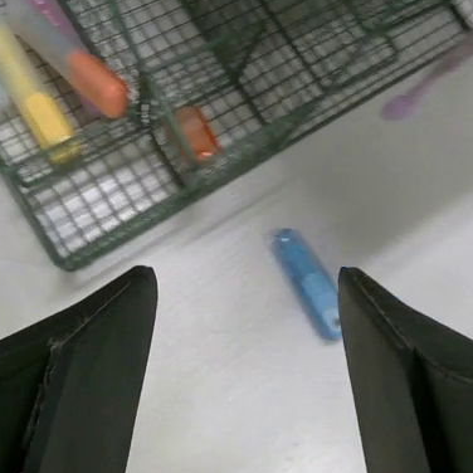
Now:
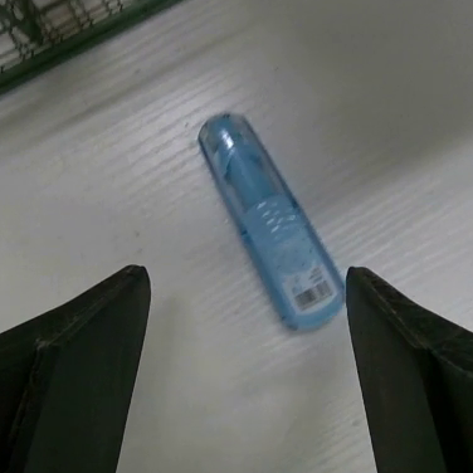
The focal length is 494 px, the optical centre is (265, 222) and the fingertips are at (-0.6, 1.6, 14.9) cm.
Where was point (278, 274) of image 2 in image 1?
[322, 311]
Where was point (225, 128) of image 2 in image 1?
[287, 236]
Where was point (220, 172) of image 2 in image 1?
[285, 260]
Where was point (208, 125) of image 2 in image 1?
[276, 235]
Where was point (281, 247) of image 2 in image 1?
[322, 297]
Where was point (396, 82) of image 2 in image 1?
[364, 207]
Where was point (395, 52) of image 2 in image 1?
[362, 191]
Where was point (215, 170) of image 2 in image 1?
[281, 258]
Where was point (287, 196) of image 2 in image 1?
[322, 271]
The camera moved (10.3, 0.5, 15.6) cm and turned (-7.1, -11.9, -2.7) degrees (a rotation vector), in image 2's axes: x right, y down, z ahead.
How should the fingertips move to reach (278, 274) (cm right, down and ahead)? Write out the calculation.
Same point in image 1: (322, 311)
Lens distortion: small
With the camera's turn undone = (322, 311) rotated by (7.1, 11.9, 2.7) degrees = (425, 256)
Disparity in x = 425 - 278 = 147 px
Pixels from centre = 425 - 265 = 160 px
Depth = (focal length * move right - pixels from centre * move ahead) / disparity = (494 * 10.3 - 160 * 15.6) / 147 = (5088.2 - 2496) / 147 = 2592.2 / 147 = 17.6 cm
Right of the camera = (x - centre x) * depth / focal length = (278 - 265) * 17.6 / 494 = 0.5 cm
Down from the camera = (y - centre y) * depth / focal length = (274 - 222) * 17.6 / 494 = 1.9 cm
From the fingertips = (right, down, depth) - fingertips = (0.5, 1.9, 17.6) - (-0.6, 1.6, 14.9) = (1.1, 0.3, 2.7) cm
Between the fingers? no
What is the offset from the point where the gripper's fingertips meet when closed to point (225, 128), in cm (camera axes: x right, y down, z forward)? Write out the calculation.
Same point in image 1: (287, 236)
Lens distortion: small
With the camera's turn undone = (287, 236) rotated by (7.1, 11.9, 2.7) degrees = (393, 177)
Disparity in x = 393 - 225 = 168 px
Pixels from centre = 393 - 265 = 128 px
Depth = (focal length * move right - pixels from centre * move ahead) / disparity = (494 * 10.3 - 128 * 15.6) / 168 = (5088.2 - 1996.8) / 168 = 3091.4 / 168 = 18.4 cm
Right of the camera = (x - centre x) * depth / focal length = (225 - 265) * 18.4 / 494 = -1.5 cm
Down from the camera = (y - centre y) * depth / focal length = (128 - 222) * 18.4 / 494 = -3.5 cm
From the fingertips = (right, down, depth) - fingertips = (-1.5, -3.5, 18.4) - (-0.6, 1.6, 14.9) = (-0.9, -5.1, 3.5) cm
Between the fingers? no
